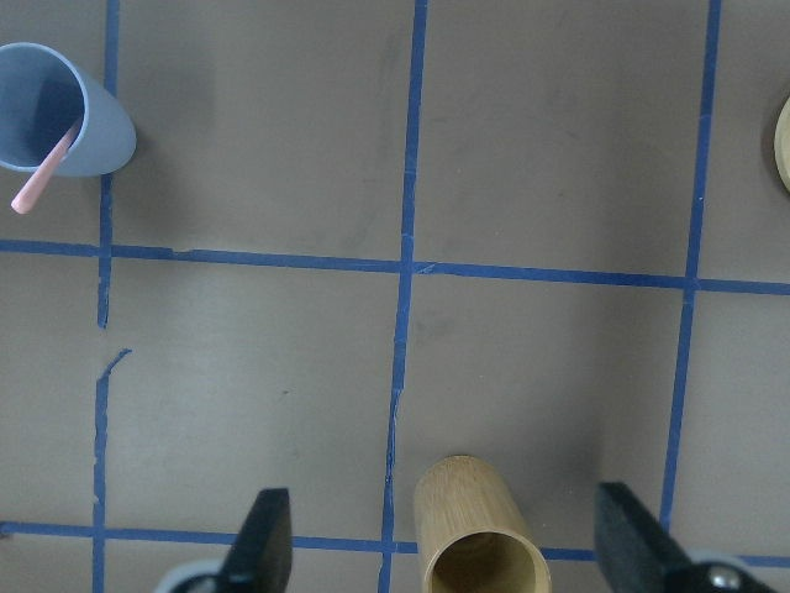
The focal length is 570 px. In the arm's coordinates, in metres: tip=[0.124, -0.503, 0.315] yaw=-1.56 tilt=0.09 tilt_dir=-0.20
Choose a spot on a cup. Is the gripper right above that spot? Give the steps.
Cup: at (62, 111)
Spot straight below the gripper: (406, 359)
Error right in the picture ≈ -0.257 m
Error up in the picture ≈ 0.198 m
Picture right, in the arm's axes = (cos(yaw), sin(yaw)) = (cos(-1.56), sin(-1.56)) = (0.011, -1.000)
Picture up, in the arm's axes = (-sin(yaw), cos(yaw)) = (1.000, 0.011)
Move = error right * picture right + error up * picture up = -0.257 * (0.011, -1.000) + 0.198 * (1.000, 0.011) = (0.195, 0.259) m
Goal = tip + move = (0.124, -0.503) + (0.195, 0.259) = (0.319, -0.244) m
Length of the move = sqrt(0.195^2 + 0.259^2) = 0.324 m
Lined up (within 0.02 m)? 0.324 >= 0.02, so no
